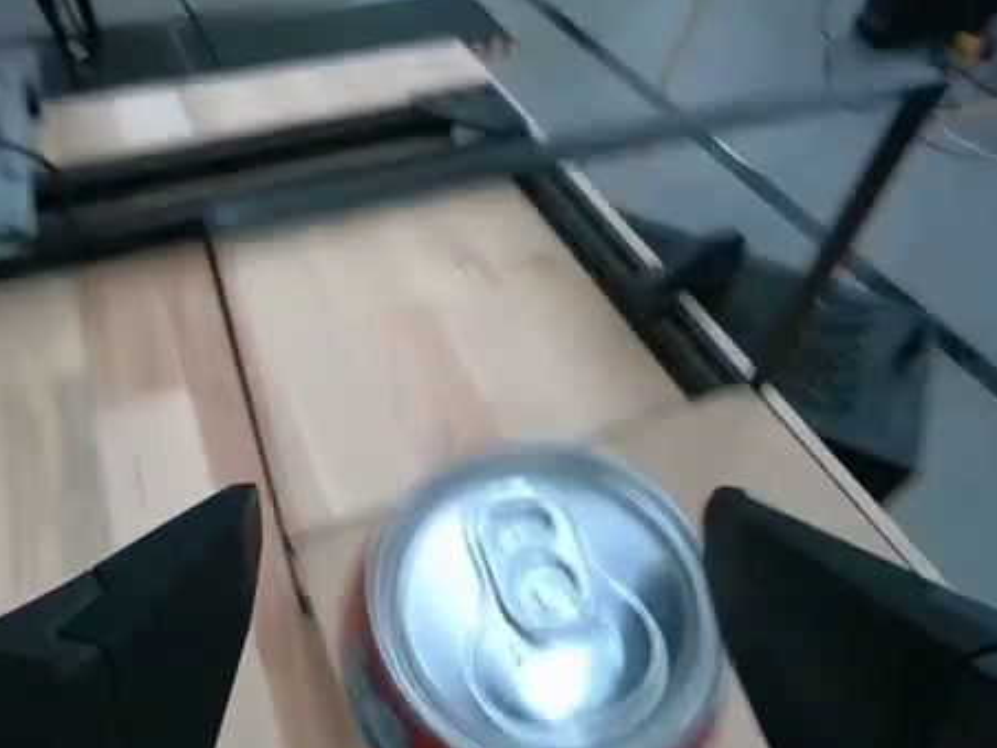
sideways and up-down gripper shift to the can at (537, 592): right by 0.009 m, down by 0.018 m
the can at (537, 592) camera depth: 0.121 m
